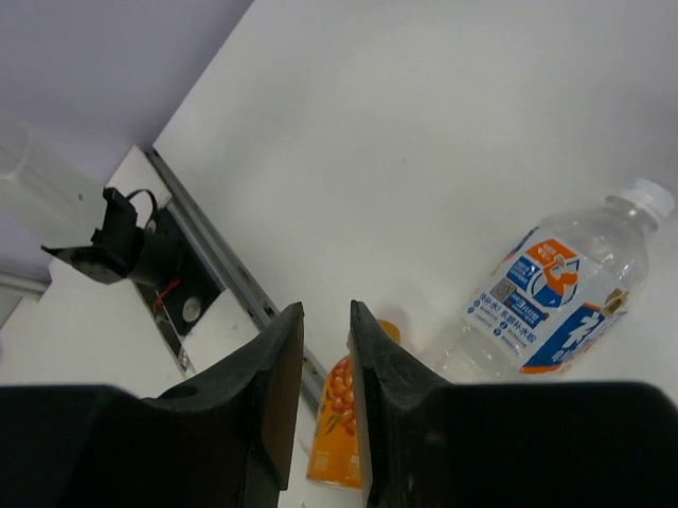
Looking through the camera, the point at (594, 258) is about 0.222 m away.
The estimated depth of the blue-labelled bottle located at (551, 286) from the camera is 0.229 m.
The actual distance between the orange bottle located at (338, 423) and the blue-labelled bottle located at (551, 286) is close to 0.154 m.
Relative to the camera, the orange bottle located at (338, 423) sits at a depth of 0.270 m.
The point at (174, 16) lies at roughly 0.620 m from the camera.
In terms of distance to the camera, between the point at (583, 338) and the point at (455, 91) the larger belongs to the point at (455, 91).
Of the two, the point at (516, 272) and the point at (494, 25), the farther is the point at (494, 25).
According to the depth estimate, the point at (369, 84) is 0.444 m from the camera.
